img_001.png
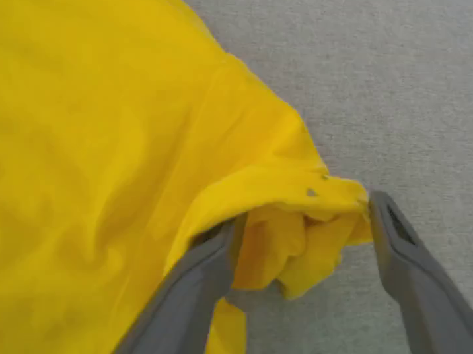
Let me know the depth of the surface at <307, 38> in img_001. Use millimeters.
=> ~187 millimeters
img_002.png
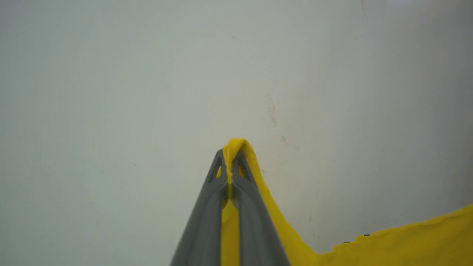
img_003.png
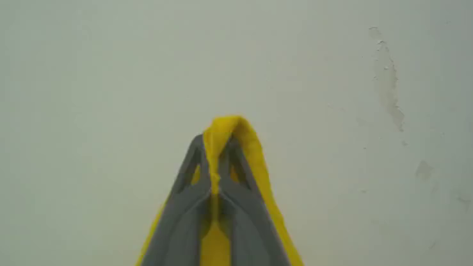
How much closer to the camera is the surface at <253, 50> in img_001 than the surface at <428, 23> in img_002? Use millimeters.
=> 333 millimeters
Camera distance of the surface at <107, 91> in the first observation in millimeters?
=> ~147 millimeters
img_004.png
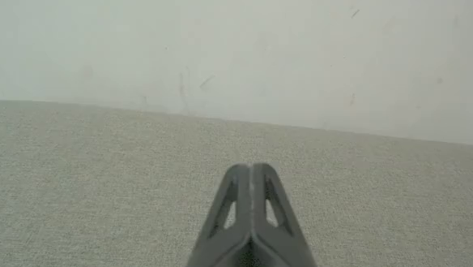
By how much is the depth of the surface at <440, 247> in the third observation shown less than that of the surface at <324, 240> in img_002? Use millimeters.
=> 174 millimeters
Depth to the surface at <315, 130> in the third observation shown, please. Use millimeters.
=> ~333 millimeters
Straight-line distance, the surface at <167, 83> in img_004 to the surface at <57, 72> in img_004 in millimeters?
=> ~166 millimeters
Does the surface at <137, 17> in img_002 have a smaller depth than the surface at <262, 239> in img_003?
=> no
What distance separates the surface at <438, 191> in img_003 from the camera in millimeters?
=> ~341 millimeters
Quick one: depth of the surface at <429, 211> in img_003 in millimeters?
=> ~340 millimeters
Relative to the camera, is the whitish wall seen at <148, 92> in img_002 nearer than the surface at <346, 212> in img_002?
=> yes
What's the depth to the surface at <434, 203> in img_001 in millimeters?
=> ~150 millimeters
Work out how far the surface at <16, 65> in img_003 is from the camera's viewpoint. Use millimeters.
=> ~294 millimeters
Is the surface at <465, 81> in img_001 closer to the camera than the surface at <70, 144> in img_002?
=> yes
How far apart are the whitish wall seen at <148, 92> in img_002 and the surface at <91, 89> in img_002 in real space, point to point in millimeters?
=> ~114 millimeters
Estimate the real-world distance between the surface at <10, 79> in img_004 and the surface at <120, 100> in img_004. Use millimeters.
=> ~168 millimeters
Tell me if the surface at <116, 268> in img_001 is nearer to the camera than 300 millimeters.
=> yes
